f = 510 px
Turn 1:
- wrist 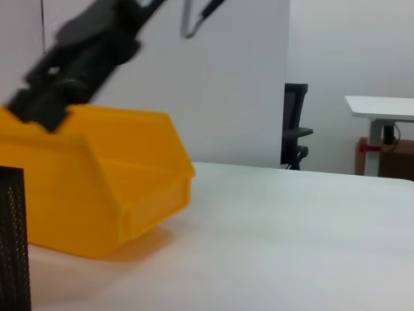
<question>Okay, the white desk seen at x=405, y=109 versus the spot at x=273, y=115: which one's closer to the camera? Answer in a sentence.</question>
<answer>That's the spot at x=273, y=115.</answer>
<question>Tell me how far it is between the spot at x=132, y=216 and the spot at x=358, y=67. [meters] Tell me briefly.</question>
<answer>Roughly 2.56 meters in a straight line.</answer>
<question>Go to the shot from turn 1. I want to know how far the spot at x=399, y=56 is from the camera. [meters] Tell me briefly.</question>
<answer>Estimated at 2.74 meters.</answer>
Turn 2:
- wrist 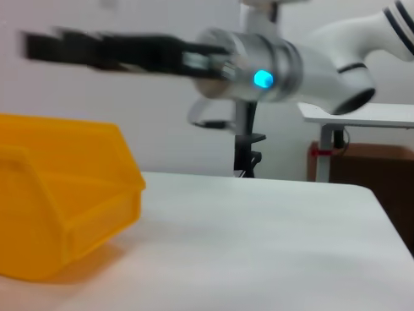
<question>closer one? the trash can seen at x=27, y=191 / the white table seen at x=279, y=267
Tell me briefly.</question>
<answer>the trash can</answer>
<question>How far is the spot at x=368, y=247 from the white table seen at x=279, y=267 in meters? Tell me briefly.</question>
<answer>About 0.12 meters, straight-line.</answer>
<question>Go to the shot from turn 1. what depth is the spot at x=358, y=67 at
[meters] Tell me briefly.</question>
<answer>Roughly 2.79 meters from the viewpoint.</answer>
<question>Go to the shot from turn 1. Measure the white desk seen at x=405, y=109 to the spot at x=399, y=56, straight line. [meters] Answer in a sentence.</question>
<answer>It comes to 0.74 meters.</answer>
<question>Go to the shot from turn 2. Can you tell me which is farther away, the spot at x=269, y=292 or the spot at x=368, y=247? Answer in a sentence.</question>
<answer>I'd go with the spot at x=368, y=247.</answer>
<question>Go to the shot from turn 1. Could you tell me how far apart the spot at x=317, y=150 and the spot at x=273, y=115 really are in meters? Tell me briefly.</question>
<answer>Looks like 2.18 meters.</answer>
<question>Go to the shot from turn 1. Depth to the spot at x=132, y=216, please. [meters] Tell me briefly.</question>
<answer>Estimated at 0.43 meters.</answer>
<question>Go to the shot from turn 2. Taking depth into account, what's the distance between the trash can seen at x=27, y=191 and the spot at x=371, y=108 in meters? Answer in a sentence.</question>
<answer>I get 2.21 meters.</answer>
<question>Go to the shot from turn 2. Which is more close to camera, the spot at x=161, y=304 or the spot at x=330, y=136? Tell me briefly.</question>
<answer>Closer: the spot at x=161, y=304</answer>
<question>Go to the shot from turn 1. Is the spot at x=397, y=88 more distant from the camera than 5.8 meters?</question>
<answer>No</answer>
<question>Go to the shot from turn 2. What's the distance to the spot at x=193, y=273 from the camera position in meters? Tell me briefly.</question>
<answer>Estimated at 0.46 meters.</answer>
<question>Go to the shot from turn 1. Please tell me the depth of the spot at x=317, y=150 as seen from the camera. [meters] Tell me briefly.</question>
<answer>2.94 meters, roughly.</answer>
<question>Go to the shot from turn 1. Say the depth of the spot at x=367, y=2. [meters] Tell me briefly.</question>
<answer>Roughly 2.71 meters from the viewpoint.</answer>
